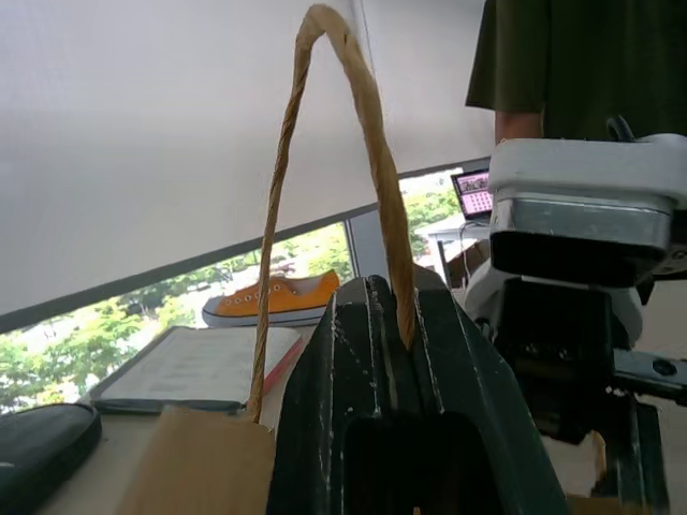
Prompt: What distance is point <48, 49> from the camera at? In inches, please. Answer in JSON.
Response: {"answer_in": 26}

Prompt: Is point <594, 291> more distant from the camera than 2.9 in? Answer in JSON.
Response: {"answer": true}

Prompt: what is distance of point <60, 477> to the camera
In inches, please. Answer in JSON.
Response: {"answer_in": 14}

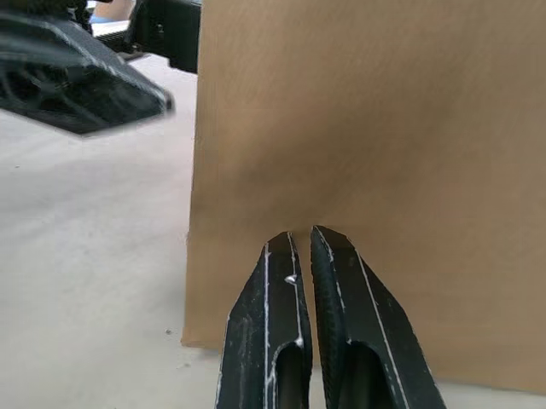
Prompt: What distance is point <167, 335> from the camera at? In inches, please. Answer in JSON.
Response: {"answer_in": 6}

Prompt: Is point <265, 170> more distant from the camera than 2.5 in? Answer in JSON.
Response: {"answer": true}

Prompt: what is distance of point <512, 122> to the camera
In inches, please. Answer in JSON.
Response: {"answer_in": 3}

